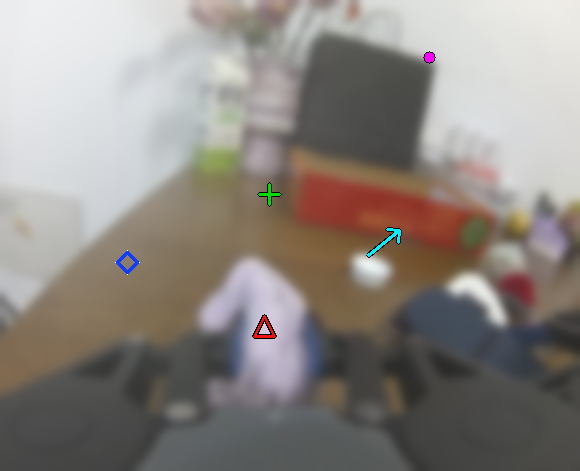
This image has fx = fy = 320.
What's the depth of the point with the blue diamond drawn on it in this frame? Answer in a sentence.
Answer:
The depth of the point with the blue diamond drawn on it is 259 millimeters.
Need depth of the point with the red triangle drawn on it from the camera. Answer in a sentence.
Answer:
From the viewpoint of this photo, the point with the red triangle drawn on it is 126 millimeters away.
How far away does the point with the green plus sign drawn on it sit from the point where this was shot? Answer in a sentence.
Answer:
Relative to the camera, the point with the green plus sign drawn on it sits at a depth of 530 millimeters.
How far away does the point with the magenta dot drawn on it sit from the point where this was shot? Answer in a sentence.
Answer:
The point with the magenta dot drawn on it lies at roughly 657 millimeters from the camera.
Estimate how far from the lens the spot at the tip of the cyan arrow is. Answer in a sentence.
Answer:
The distance from the camera to the spot at the tip of the cyan arrow is 439 millimeters.
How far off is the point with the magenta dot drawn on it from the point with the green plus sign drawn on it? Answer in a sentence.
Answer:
Measured in 3D, the distance from the point with the green plus sign drawn on it to the point with the magenta dot drawn on it is 552 millimeters.
